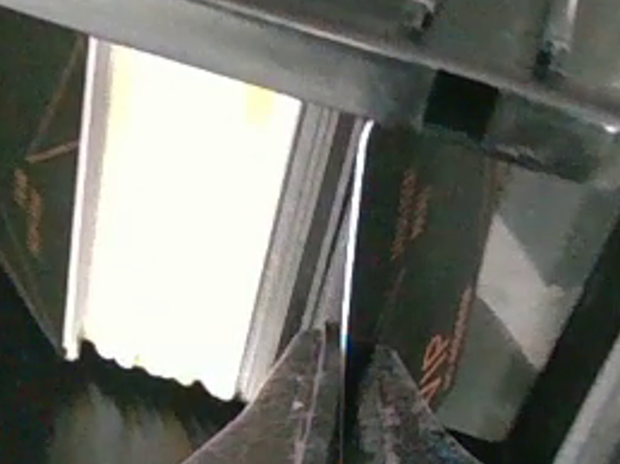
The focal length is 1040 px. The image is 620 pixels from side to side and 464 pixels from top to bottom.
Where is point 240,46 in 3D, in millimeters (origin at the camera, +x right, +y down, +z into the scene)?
(-7, -19, 107)

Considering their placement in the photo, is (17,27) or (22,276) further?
(22,276)

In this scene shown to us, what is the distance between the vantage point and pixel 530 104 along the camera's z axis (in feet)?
0.330

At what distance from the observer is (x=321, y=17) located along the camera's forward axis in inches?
4.16

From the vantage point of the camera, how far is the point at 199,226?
176 mm

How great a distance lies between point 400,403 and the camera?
0.365 feet

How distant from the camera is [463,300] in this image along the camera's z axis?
0.576 feet

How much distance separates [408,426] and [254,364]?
0.306 feet

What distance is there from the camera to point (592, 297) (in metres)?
0.190

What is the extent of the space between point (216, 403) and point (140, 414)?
0.59 inches

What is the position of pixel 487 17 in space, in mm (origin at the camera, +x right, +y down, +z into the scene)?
(20, -24, 114)

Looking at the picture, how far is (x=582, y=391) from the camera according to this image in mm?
176

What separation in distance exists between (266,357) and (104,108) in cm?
5.6

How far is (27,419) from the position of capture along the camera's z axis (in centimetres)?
19.6

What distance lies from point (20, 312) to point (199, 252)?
51 mm

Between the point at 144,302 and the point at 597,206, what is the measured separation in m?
0.085

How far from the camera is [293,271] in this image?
0.178 meters

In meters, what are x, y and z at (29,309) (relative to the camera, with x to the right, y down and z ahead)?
(-0.054, 0.015, 0.205)

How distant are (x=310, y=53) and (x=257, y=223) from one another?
7.0cm
